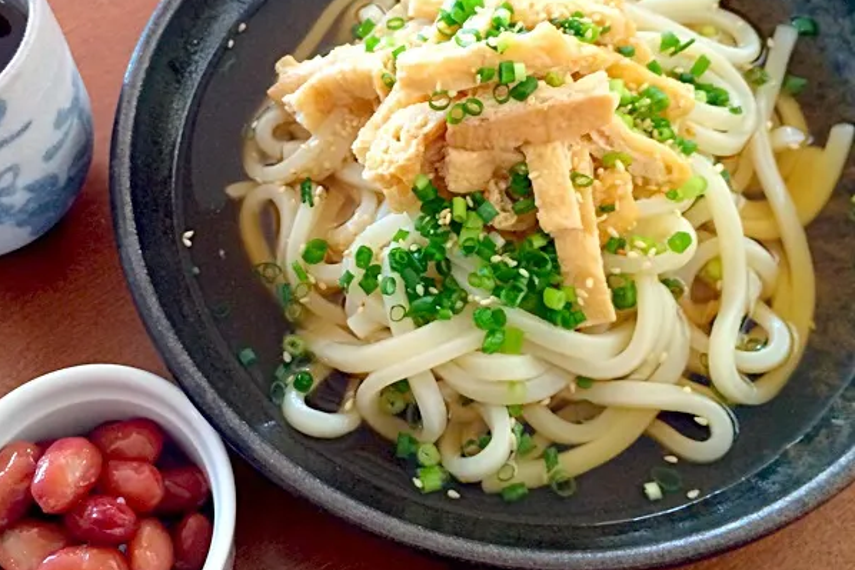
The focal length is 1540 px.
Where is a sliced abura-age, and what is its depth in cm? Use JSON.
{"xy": [481, 55], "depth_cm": 45.5}
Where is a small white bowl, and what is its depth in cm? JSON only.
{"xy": [46, 423], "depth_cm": 44.3}
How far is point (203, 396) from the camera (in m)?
0.431
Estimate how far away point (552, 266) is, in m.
0.466
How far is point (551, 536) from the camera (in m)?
0.437
